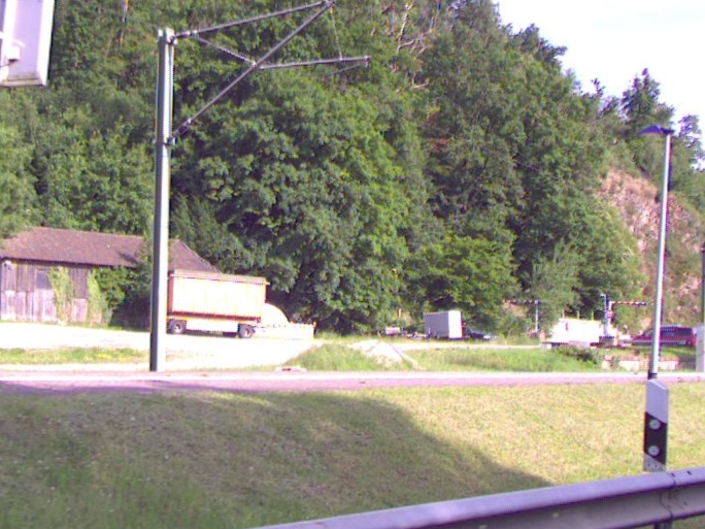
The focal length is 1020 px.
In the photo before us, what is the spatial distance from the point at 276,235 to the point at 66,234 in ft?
60.6

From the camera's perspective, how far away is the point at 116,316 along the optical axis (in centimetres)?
6234

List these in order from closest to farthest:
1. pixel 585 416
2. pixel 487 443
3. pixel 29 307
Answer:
pixel 487 443, pixel 585 416, pixel 29 307

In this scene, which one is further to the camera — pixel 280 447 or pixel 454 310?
pixel 454 310

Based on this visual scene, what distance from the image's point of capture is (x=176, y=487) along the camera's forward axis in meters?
6.78

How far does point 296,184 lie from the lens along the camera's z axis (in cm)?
7726

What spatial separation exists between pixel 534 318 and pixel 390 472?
72.5 m

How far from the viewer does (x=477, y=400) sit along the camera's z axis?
12.4m

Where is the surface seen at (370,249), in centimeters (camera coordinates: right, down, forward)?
(118, -113, 8087)

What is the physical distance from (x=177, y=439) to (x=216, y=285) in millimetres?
53457

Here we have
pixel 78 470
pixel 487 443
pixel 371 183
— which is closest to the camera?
pixel 78 470

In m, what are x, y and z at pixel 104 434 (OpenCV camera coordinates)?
(-1.78, 1.17, 7.14)

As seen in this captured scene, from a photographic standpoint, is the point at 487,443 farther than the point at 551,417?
No

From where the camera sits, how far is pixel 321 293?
7494 centimetres

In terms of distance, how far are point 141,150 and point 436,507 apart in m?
68.8

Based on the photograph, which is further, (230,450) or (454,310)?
(454,310)

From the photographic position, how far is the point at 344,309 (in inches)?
3072

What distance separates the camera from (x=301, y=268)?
7843 centimetres

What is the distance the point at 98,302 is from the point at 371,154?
93.0ft

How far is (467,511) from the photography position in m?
8.38

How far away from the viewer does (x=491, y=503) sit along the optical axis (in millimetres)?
8932

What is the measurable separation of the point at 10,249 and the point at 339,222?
26678mm

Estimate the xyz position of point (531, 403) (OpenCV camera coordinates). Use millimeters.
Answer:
(2172, 1674, 13108)
